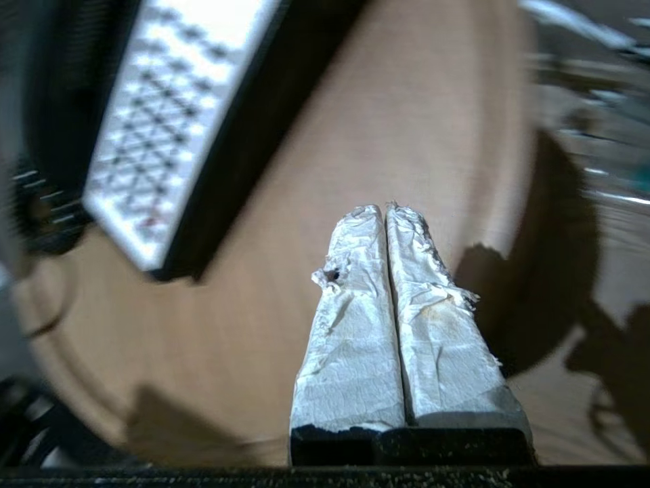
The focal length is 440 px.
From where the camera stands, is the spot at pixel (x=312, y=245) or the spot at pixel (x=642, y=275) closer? spot at pixel (x=312, y=245)
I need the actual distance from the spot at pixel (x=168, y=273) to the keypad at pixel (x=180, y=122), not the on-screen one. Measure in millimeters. 86
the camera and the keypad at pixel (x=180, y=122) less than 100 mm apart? No
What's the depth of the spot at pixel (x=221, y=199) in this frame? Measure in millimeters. 247
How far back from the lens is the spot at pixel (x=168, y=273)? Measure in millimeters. 256
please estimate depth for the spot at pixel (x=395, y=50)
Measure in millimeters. 221
